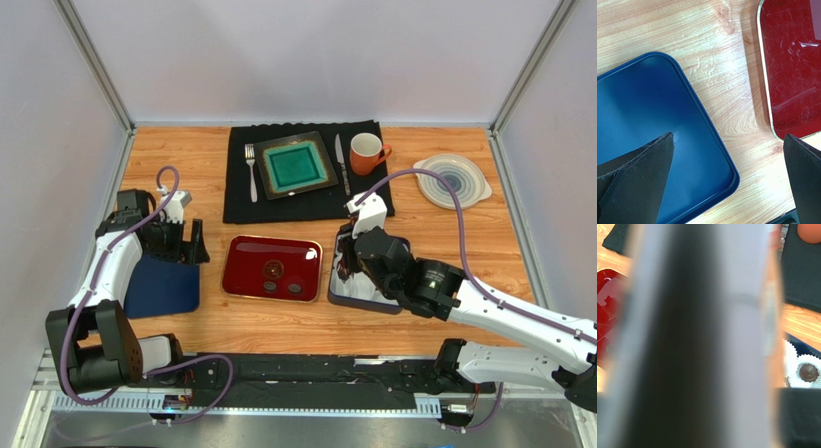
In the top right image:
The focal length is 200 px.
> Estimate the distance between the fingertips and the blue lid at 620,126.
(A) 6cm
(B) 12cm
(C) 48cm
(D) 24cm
B
